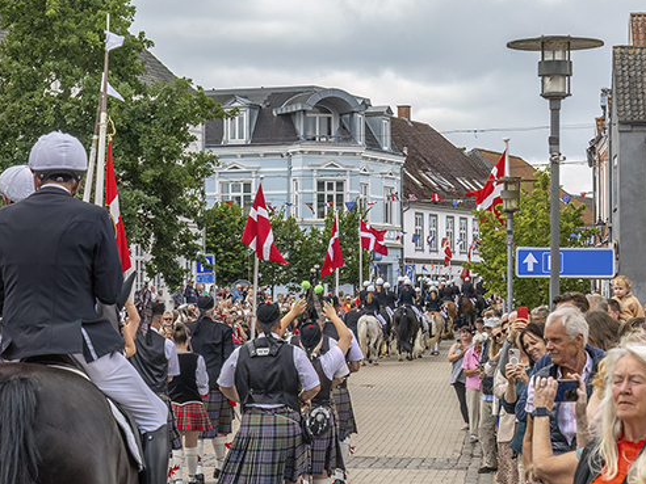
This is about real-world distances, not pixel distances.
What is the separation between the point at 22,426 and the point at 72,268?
83 centimetres

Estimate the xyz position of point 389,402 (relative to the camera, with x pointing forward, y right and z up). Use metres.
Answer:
(28.89, 1.33, -3.22)

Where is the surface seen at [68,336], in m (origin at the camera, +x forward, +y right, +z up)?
(6.20, -1.11, -0.41)

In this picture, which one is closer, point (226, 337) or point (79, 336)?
point (79, 336)

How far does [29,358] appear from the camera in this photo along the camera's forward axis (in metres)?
6.26

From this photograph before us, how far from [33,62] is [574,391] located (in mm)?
30785

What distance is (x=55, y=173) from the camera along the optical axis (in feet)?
21.7

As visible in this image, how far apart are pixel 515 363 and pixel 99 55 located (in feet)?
90.2

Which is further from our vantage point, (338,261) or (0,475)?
(338,261)

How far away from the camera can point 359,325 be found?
38.7 meters

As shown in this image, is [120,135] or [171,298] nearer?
[120,135]

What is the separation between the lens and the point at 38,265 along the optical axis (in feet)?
20.3

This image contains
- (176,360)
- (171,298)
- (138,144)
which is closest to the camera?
(176,360)

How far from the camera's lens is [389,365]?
42.7 meters

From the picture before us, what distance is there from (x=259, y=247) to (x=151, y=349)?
9.17 metres

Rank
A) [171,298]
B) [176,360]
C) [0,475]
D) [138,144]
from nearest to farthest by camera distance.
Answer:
1. [0,475]
2. [176,360]
3. [138,144]
4. [171,298]

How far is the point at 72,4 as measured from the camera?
1410 inches

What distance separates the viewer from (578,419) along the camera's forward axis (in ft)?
20.8

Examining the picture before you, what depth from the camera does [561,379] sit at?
23.3 ft

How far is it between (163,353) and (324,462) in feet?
10.1

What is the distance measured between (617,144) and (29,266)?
1704 inches

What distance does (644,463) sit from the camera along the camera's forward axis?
452 cm

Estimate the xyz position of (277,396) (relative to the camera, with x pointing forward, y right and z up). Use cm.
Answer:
(1176, -37, -127)
